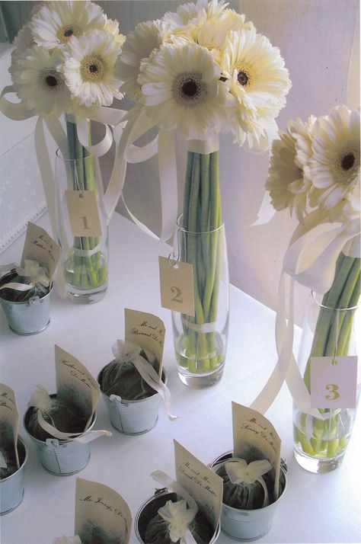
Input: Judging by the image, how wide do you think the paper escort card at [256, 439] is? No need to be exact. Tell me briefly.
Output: Best guess: 2 in.
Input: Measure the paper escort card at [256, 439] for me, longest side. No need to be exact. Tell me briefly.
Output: 4 in end to end.
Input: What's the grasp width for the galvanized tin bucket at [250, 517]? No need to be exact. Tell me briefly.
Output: 3 in
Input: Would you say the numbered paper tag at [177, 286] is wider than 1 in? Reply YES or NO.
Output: YES
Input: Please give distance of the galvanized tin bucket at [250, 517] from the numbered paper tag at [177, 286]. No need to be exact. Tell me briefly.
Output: Roughly 11 in in a straight line.
